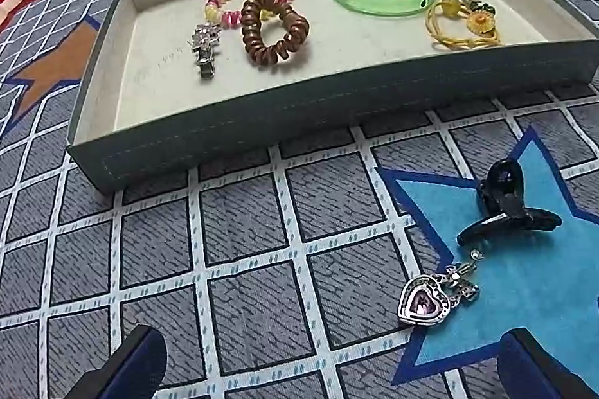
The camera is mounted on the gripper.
Exceeds 0.035 meters in width: the silver heart pendant?
nope
Say which is nearer to the lens: the silver heart pendant or the shallow cream-lined tray.
the silver heart pendant
